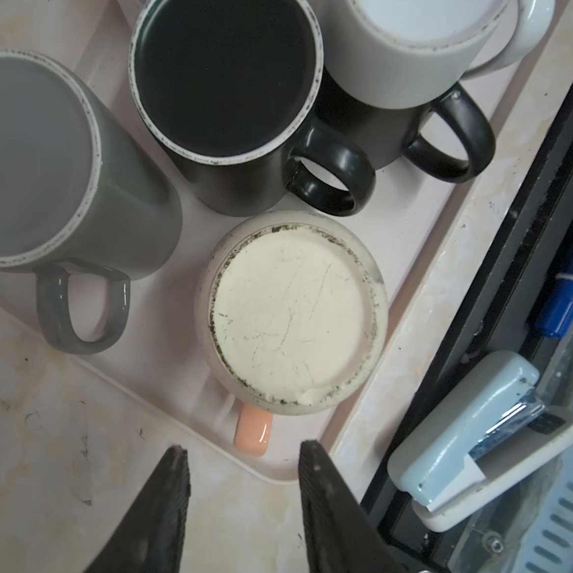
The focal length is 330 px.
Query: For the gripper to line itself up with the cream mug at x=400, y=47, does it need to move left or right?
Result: right
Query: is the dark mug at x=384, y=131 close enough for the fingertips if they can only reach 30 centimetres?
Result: Yes
